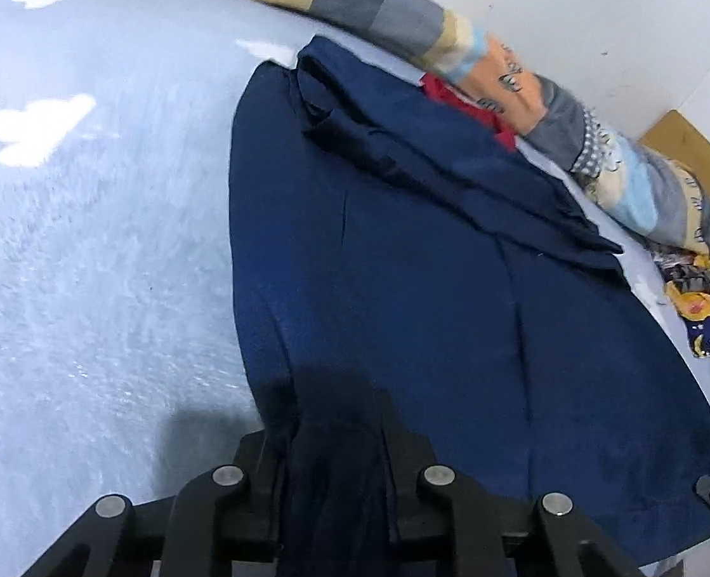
Of the spot at 506,56 and the spot at 85,333, the lower depth value goes to the spot at 85,333.
Of the spot at 570,163 and the spot at 439,318, the lower depth value goes to the spot at 439,318.
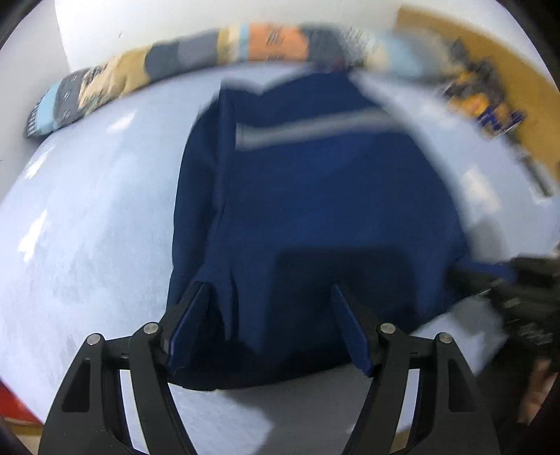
Of the spot at 449,172 and the spot at 281,137, the lower depth value goes to the spot at 281,137.
Of the spot at 158,316 and the spot at 172,352, the lower depth value goes to the spot at 172,352.
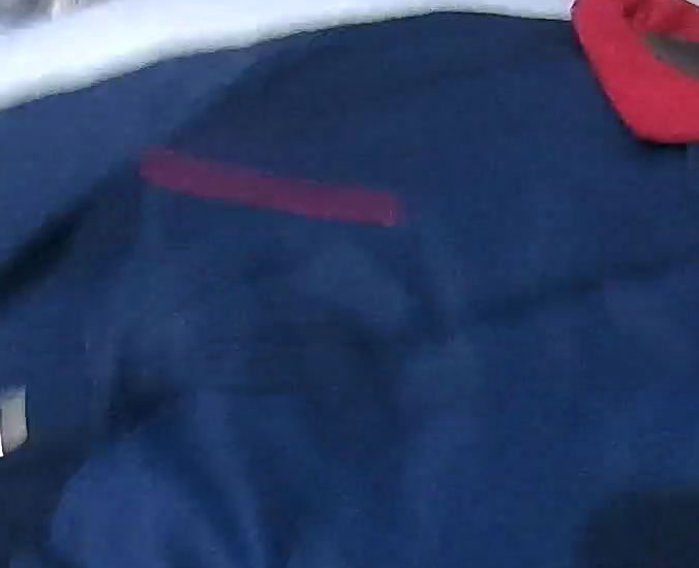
Of the spot at 676,51 and the spot at 53,243, the lower depth value goes to the spot at 53,243.
Of the spot at 468,92 and the spot at 314,266, the lower depth value goes to the spot at 314,266.
